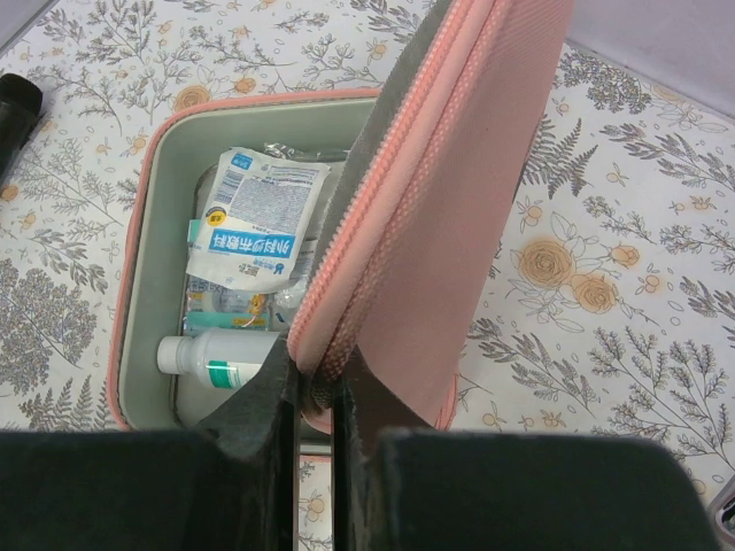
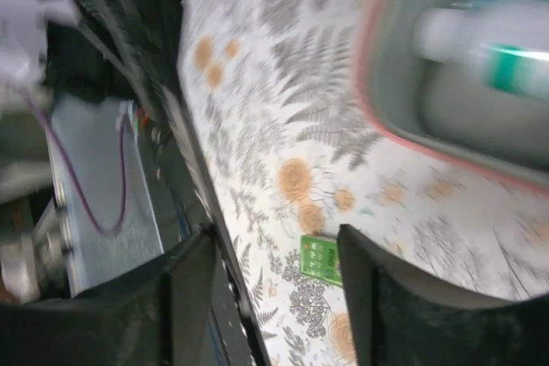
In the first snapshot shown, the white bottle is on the left.
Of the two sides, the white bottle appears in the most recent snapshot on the right.
